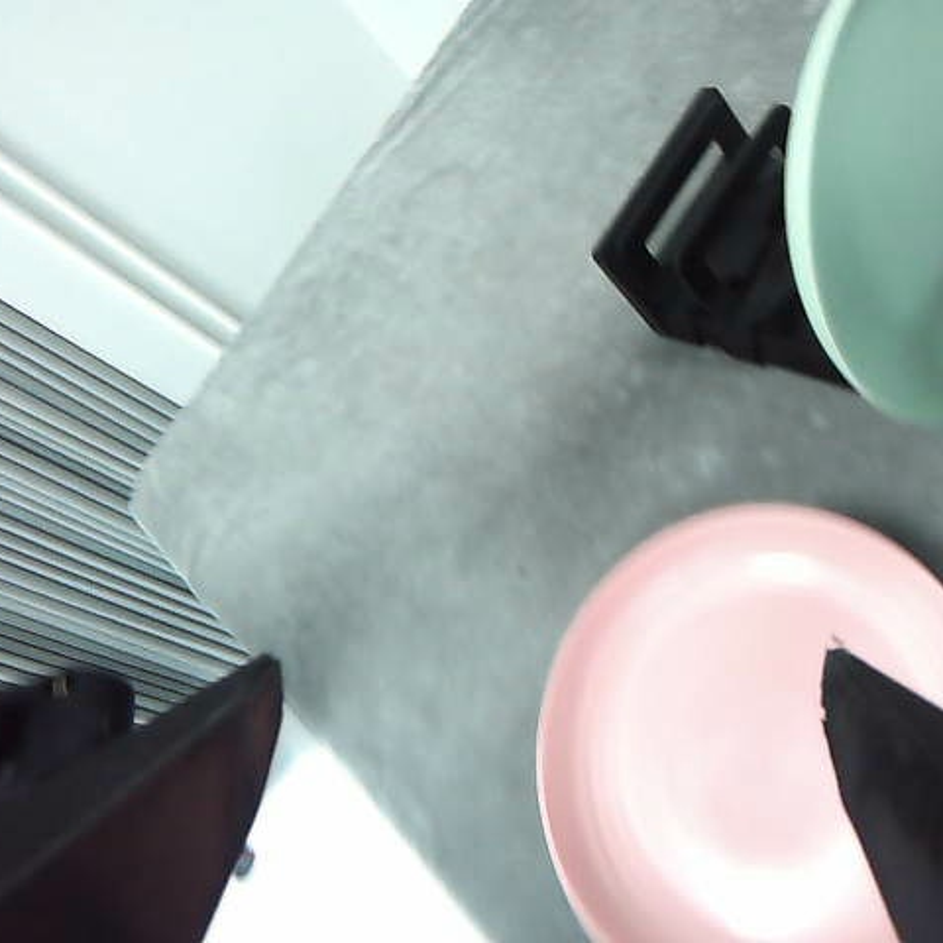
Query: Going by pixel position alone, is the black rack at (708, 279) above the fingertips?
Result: yes
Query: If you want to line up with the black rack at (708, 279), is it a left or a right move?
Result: right
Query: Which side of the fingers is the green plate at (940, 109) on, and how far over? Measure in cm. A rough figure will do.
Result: right by 15 centimetres
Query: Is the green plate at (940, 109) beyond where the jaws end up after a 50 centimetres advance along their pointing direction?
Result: no
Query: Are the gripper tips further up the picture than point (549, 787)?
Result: yes
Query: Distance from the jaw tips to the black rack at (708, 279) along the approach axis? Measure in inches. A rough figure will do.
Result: 15 inches
